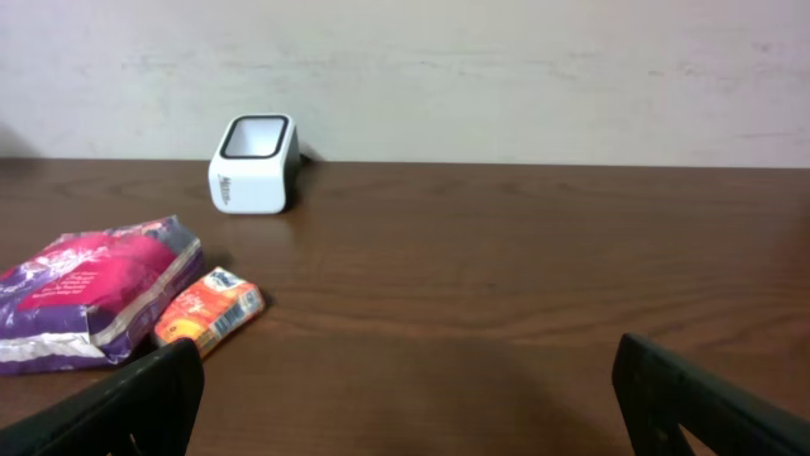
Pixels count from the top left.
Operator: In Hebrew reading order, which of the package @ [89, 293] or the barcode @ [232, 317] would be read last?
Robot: the package
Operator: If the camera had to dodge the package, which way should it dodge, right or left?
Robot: right
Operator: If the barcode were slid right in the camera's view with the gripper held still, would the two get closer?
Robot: yes
